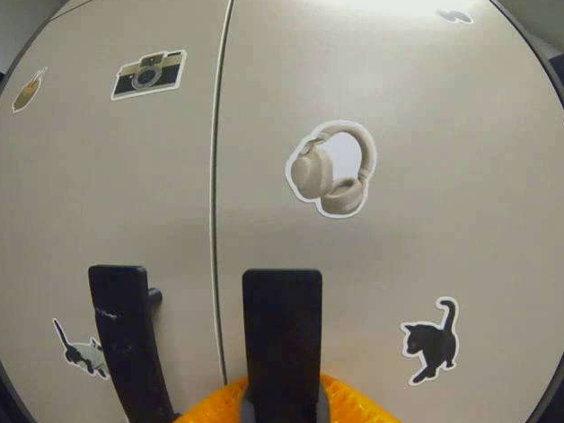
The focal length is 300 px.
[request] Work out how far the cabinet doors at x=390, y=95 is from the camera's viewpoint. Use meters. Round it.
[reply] 0.14 m.
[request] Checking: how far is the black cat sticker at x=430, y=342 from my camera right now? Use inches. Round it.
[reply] 5 in.
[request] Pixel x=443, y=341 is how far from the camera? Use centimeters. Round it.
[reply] 13 cm.
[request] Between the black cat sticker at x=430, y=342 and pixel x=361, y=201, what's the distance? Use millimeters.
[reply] 96 mm.
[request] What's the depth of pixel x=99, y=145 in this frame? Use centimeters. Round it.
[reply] 15 cm.
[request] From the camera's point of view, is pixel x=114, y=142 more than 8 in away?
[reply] No.
